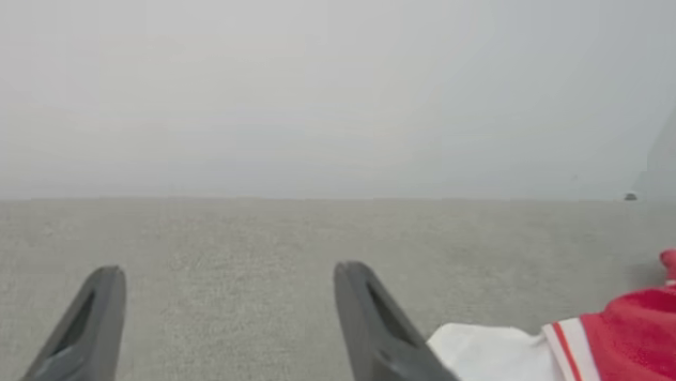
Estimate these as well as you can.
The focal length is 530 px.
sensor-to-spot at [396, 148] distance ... 65 centimetres.
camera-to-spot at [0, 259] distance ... 30 centimetres.
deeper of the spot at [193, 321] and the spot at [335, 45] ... The spot at [335, 45].
